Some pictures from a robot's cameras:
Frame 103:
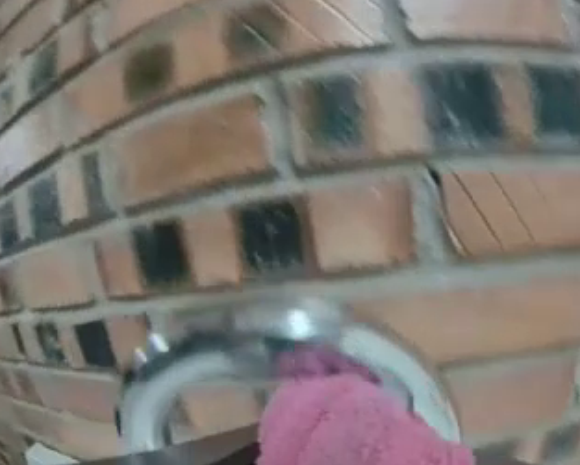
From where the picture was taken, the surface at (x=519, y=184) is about thirteen centimetres away.
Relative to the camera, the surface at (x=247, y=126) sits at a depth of sixteen centimetres.
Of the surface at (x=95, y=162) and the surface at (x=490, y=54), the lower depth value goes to the surface at (x=490, y=54).
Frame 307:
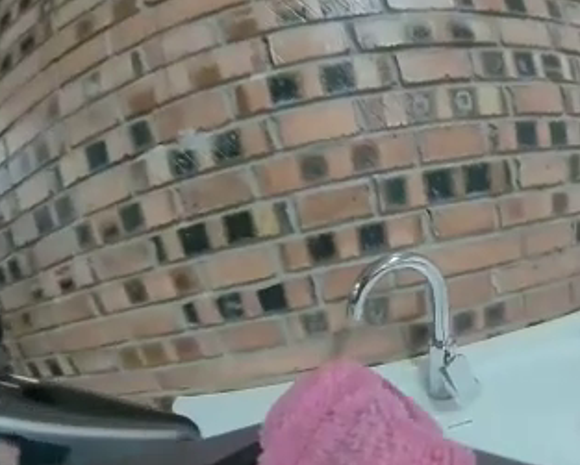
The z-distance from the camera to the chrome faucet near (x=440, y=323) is thirty-five centimetres.
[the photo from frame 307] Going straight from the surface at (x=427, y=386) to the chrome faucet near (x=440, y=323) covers thirteen centimetres.
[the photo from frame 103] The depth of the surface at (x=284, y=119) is fifteen centimetres.
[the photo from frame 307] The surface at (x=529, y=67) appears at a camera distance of thirty-five centimetres.
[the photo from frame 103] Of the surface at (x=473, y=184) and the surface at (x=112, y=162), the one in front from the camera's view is the surface at (x=473, y=184).
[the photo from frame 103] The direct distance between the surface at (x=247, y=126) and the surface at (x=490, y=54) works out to fourteen centimetres.
